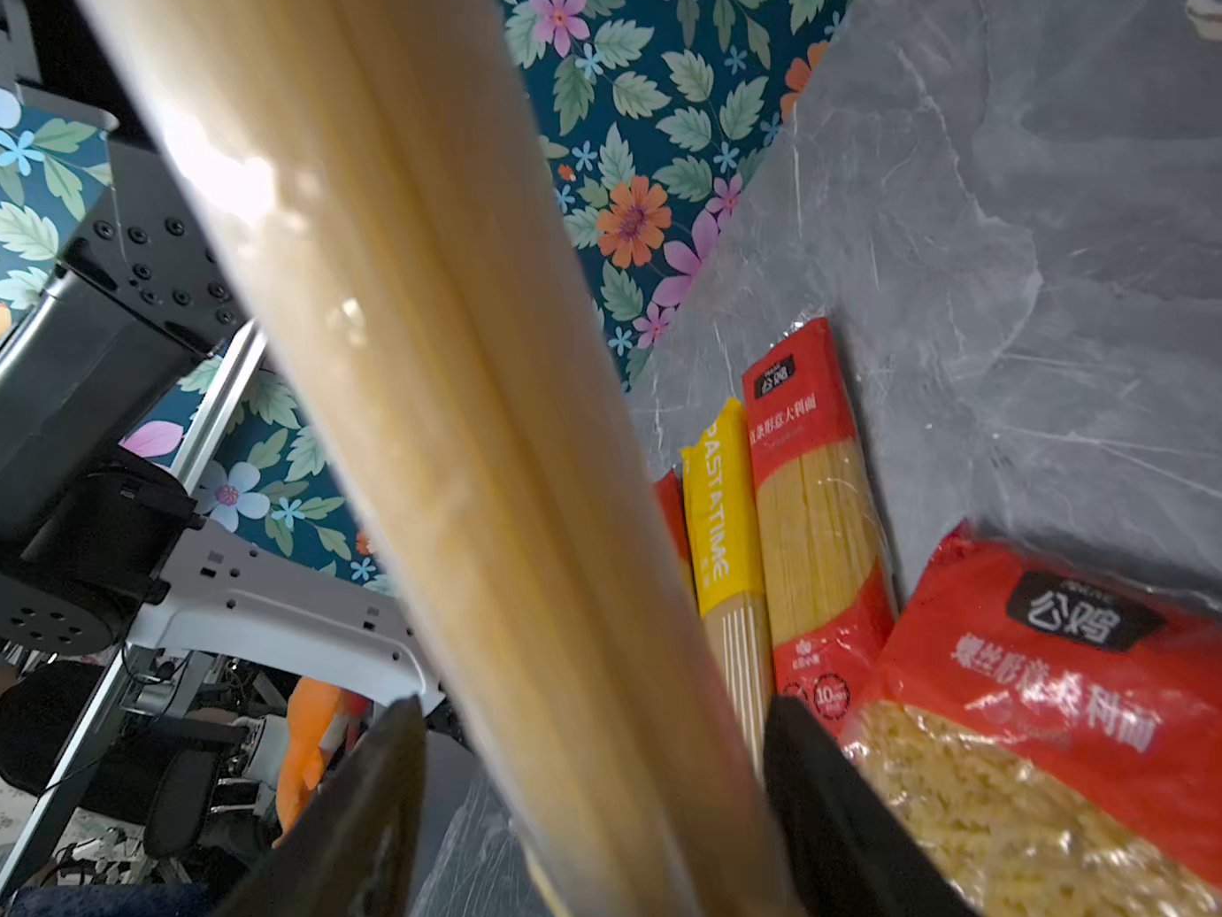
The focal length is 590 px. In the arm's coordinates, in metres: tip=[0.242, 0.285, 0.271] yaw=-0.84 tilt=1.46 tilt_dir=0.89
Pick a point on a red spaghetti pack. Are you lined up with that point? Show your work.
Red spaghetti pack: pixel (1136, 766)
Spot straight below the gripper: below the image
Gap right in the image ≈ 0.021 m
Gap up in the image ≈ 0.037 m
Image right, in the arm's axes = (cos(yaw), sin(yaw)) = (cos(-0.84), sin(-0.84)) = (0.667, -0.745)
Image up, in the arm's axes = (-sin(yaw), cos(yaw)) = (0.745, 0.667)
Move = gap right · image right + gap up · image up = 0.021 · (0.667, -0.745) + 0.037 · (0.745, 0.667) = (0.042, 0.009) m
Goal = tip + move = (0.242, 0.285) + (0.042, 0.009) = (0.284, 0.294) m
Distance to move = √(0.042² + 0.009²) = 0.043 m
Lined up (within 0.02 m)? 0.043 ≥ 0.02, so no
